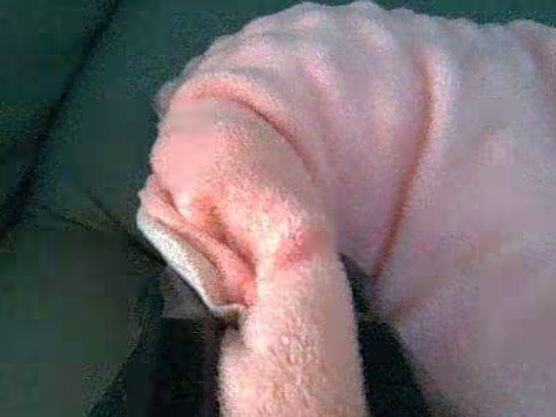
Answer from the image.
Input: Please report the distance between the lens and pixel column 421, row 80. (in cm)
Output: 11.5 cm
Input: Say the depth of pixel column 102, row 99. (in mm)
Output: 271 mm
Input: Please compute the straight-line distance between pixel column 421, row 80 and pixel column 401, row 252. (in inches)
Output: 1.4 in
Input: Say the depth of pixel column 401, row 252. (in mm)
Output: 101 mm
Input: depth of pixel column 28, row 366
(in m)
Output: 0.193 m
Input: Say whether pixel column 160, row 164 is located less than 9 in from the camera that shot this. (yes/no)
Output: Yes
